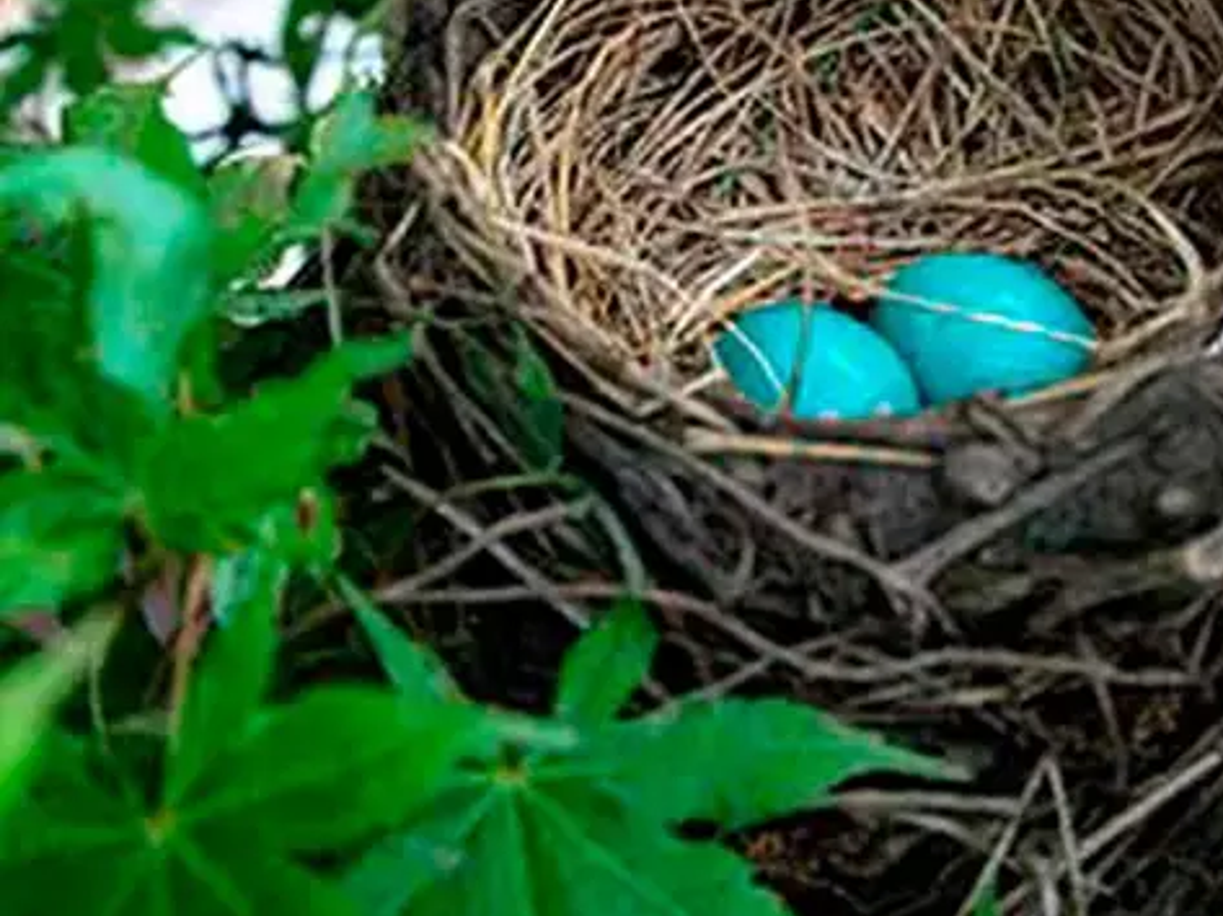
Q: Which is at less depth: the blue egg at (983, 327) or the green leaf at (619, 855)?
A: the green leaf
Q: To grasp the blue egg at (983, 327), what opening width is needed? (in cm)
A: about 1.8 cm
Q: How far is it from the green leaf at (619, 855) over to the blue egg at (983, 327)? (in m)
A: about 0.160 m
